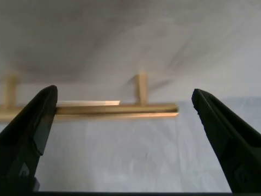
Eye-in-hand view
Estimate the camera's range to the spot at pixel <172, 123>.
56.1 centimeters

Estimate the camera's range to the spot at pixel <112, 150>.
50.5 centimeters

Estimate the camera's range to the spot at pixel <144, 177>.
51.3 centimeters

Estimate the camera's range to the spot at pixel <191, 164>.
55.2 centimeters

Estimate the camera's range to the spot at pixel <180, 157>.
54.9 centimeters

